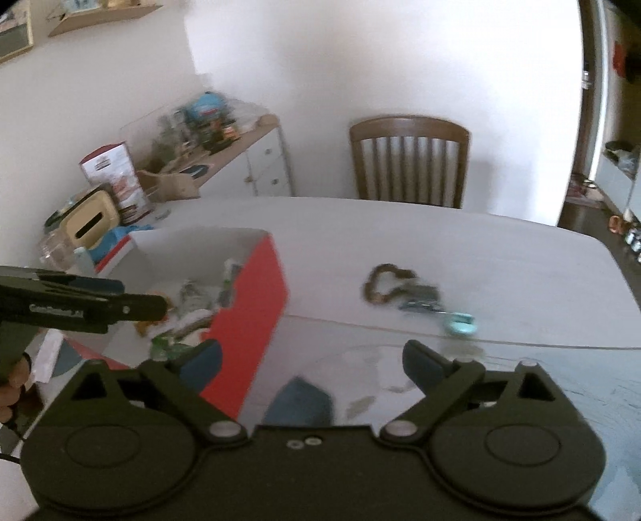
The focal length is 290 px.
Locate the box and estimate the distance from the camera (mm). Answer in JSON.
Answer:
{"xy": [257, 297], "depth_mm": 331}

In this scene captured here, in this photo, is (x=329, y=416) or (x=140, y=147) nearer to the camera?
(x=329, y=416)

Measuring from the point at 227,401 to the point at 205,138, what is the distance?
100.8 cm

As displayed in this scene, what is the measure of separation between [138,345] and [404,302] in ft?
1.253

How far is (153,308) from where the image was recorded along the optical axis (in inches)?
7.01

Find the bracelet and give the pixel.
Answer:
(385,281)

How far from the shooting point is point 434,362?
0.097 m

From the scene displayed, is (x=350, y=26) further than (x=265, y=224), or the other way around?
(x=350, y=26)

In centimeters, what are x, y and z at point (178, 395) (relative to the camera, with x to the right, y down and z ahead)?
(-3.6, 3.2, 6.8)

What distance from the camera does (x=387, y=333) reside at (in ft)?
1.136

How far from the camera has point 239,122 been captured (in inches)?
40.71

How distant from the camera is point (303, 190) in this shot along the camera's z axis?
4.434 ft

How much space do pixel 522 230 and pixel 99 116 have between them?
1.176 meters

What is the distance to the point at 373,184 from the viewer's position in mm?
1144

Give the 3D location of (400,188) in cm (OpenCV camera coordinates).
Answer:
(34.8, -34.1, 113.4)

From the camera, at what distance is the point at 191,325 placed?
0.317m

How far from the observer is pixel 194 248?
410 mm

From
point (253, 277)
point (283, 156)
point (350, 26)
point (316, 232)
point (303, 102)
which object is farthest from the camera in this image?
point (283, 156)

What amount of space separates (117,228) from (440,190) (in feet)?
3.609
